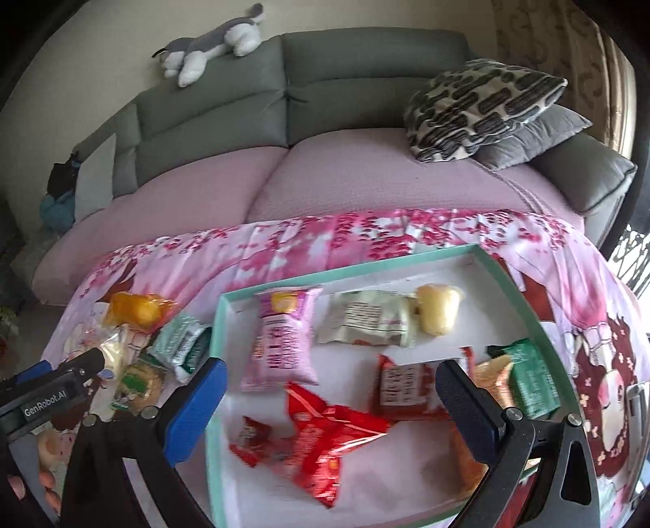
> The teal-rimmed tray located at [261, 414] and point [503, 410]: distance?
18.0 centimeters
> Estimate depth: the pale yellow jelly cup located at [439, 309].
19.9 centimeters
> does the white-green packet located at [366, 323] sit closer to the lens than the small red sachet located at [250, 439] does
no
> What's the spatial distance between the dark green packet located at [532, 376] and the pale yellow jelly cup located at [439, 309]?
10.4 centimeters
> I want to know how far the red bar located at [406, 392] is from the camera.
15.5 centimeters
